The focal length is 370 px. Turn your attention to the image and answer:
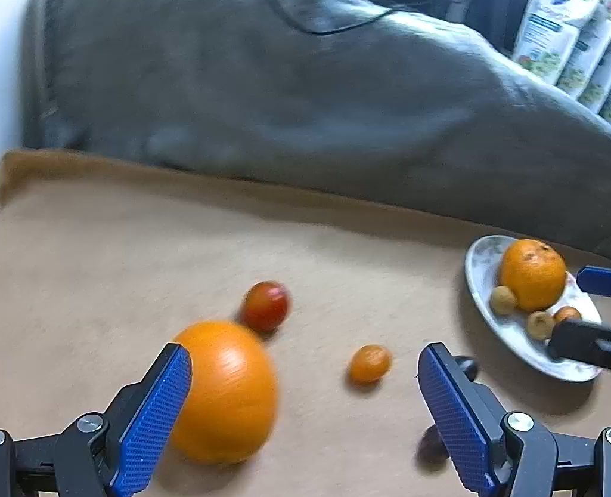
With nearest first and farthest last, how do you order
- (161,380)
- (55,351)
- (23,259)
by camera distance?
(161,380) → (55,351) → (23,259)

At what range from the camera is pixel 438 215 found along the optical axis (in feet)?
1.170

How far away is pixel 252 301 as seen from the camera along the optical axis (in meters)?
0.229

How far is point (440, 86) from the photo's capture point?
0.898 feet

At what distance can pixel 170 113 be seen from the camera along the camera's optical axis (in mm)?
289

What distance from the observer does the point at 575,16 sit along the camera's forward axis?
1.129 feet

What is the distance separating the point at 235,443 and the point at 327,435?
69 mm

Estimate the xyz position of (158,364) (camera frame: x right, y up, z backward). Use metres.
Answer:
(-0.044, -0.035, -0.100)

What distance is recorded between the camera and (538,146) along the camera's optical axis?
0.308m

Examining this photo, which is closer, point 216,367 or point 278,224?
point 216,367

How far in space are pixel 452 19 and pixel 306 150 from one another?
262mm

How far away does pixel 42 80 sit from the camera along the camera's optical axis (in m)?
0.249

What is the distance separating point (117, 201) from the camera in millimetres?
286

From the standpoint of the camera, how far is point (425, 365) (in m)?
0.109

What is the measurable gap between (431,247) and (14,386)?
0.362 m

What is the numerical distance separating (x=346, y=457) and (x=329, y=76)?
0.268 meters

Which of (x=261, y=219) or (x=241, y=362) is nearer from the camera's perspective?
(x=241, y=362)

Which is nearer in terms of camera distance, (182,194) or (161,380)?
(161,380)

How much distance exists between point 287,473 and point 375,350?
0.096 meters

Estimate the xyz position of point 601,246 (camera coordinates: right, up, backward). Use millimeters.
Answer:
(439, 4, -413)

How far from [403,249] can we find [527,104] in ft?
0.614

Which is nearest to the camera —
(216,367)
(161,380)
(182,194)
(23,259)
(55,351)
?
(161,380)

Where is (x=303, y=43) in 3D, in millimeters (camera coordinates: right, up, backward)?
(-2, 156, -249)
